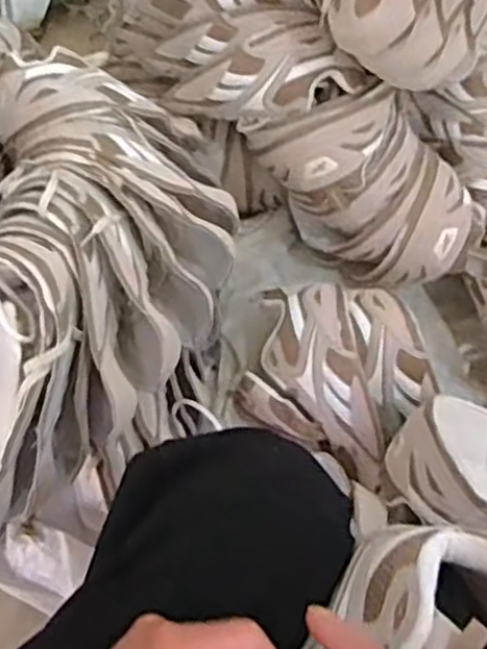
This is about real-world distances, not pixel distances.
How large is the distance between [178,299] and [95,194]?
0.142 m

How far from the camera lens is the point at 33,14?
112.1cm

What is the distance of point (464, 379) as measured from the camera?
2.951 ft

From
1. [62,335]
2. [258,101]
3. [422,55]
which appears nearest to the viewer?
[62,335]

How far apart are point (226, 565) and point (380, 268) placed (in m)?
0.521

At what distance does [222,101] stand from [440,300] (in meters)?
0.370

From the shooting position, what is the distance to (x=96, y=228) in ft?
2.095

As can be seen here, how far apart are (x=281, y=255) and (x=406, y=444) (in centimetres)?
32.7

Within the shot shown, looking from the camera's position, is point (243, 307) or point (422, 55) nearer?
point (422, 55)

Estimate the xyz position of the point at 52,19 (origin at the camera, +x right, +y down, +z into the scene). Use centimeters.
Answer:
(-32.2, -51.7, 118.1)

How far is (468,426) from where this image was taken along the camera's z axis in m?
0.797

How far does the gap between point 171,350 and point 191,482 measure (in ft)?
0.736

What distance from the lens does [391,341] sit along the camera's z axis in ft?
2.587

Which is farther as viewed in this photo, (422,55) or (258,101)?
(258,101)

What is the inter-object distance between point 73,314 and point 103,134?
0.195 metres

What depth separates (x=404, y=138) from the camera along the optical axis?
82.8 centimetres

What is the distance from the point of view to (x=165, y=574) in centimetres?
41.7

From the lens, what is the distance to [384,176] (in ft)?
2.714

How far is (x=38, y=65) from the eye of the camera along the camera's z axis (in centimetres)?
71.0

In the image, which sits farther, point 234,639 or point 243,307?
point 243,307

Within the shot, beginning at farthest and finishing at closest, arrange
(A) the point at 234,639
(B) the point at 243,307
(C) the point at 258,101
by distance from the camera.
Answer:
1. (B) the point at 243,307
2. (C) the point at 258,101
3. (A) the point at 234,639

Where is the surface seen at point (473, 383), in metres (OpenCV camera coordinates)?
(0.262, 0.063, 0.897)

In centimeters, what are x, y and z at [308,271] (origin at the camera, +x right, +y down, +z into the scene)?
(8.2, -7.0, 95.9)
